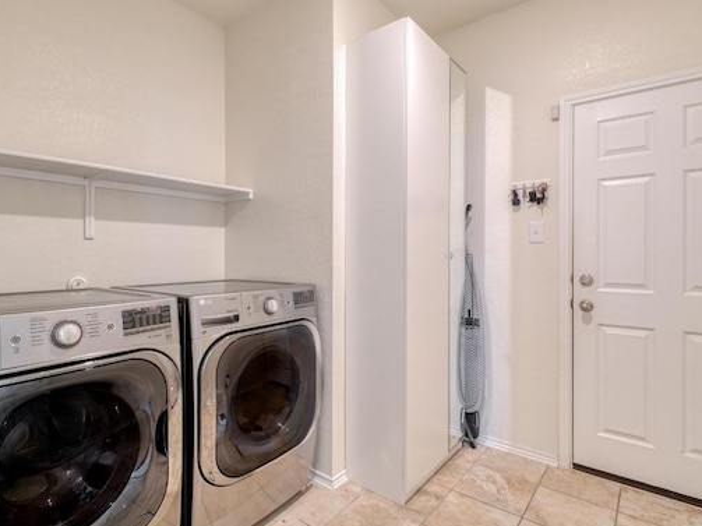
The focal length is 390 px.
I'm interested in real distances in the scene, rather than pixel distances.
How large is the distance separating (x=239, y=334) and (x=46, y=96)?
1405mm

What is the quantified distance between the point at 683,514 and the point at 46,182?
3.15 meters

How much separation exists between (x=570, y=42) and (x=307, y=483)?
258cm

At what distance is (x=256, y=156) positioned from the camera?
2221 mm

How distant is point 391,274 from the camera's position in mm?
1809

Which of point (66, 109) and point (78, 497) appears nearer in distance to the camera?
point (78, 497)

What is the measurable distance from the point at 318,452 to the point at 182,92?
2.11m

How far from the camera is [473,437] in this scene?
2352mm

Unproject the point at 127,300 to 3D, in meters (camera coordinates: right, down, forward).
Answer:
(-0.72, 0.12, 1.21)

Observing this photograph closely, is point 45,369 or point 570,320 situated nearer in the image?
point 45,369

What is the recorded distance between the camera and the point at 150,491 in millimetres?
1223

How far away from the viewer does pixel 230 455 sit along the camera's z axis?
4.79ft

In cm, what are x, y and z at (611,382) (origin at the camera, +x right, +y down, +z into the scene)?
(129, 60, 204)

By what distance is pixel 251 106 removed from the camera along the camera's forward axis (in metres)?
2.24

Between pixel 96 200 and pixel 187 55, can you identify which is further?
pixel 187 55

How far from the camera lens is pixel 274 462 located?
5.33ft

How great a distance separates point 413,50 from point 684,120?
1268 mm

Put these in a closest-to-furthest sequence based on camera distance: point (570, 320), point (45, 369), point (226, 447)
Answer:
point (45, 369) < point (226, 447) < point (570, 320)

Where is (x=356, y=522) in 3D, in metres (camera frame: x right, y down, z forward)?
(0.02, 1.09, 1.66)

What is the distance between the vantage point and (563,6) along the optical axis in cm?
211

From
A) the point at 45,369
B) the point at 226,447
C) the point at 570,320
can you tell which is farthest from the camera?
the point at 570,320

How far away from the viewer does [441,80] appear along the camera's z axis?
6.57ft

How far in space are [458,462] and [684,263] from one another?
4.81 ft
